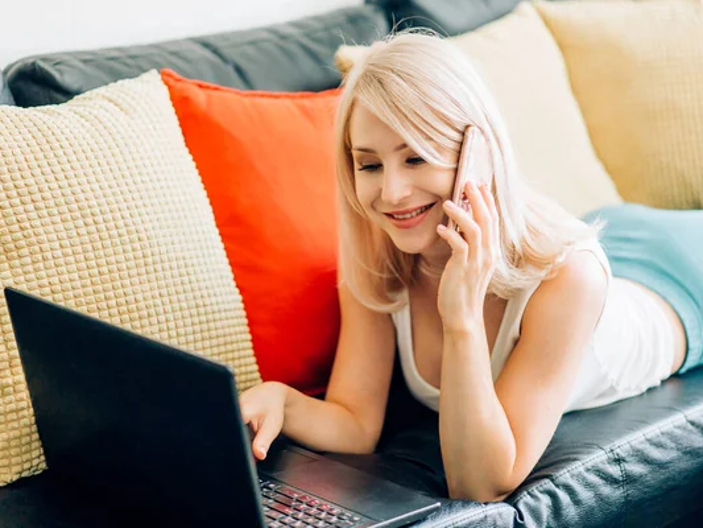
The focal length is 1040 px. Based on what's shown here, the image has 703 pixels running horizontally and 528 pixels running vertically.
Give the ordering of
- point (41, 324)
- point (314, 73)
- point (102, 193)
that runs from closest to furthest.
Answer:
point (41, 324) → point (102, 193) → point (314, 73)

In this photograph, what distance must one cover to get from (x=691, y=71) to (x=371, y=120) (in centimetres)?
109

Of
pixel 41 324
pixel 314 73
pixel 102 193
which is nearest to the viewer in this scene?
pixel 41 324

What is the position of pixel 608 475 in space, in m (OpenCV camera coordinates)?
(0.34, 0.28, 1.38)

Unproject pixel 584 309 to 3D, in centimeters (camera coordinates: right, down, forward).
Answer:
(32, 6, 142)

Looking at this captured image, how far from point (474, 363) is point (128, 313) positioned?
1.52 ft

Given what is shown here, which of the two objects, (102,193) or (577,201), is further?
(577,201)

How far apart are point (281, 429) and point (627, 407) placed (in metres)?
0.53

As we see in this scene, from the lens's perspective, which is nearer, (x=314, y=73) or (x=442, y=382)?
(x=442, y=382)

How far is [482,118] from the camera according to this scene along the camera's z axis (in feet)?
4.51

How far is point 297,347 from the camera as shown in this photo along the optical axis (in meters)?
1.60

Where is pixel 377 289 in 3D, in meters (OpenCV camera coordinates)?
(0.04, 0.04, 1.57)

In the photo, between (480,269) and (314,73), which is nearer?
(480,269)

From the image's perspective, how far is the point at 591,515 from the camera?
53.3 inches

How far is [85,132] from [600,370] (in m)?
0.83

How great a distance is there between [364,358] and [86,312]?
43cm

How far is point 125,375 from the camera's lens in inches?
41.8

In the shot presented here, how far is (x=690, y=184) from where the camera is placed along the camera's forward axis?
2.18 m

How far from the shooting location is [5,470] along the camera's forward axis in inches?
52.0

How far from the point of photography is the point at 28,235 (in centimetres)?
133

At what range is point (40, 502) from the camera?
1279mm

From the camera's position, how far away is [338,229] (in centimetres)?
161

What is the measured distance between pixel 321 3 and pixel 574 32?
21.4 inches
